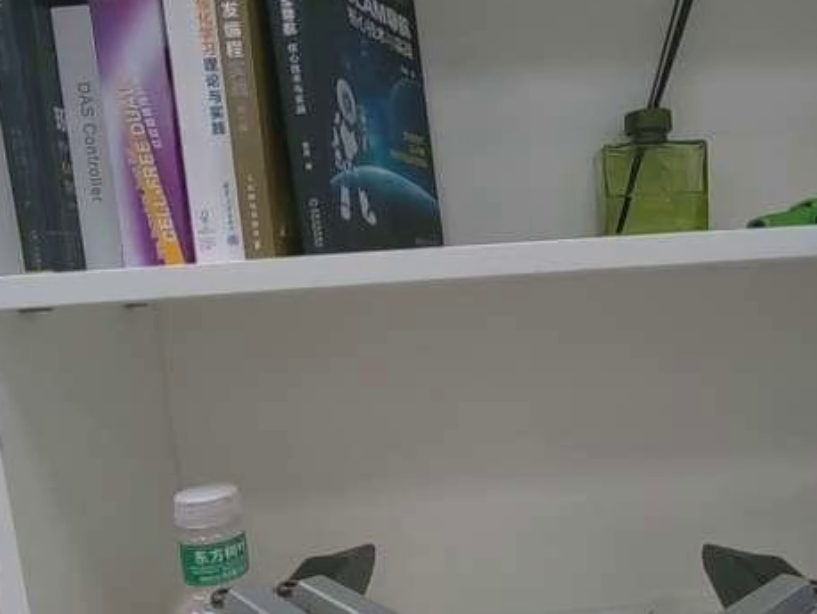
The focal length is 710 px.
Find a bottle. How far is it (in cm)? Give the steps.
Pixel: (653, 177)
Edge pixels: (600, 171), (707, 171)
Size in the image = 707 - 600 = 107 px
Physical size: about 9.2 cm
Distance = focal length * physical size / size in the image = 710 * 9.2 / 107 = 61.0 cm
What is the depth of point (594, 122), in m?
0.625
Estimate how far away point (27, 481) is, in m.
0.421
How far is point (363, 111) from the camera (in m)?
0.494
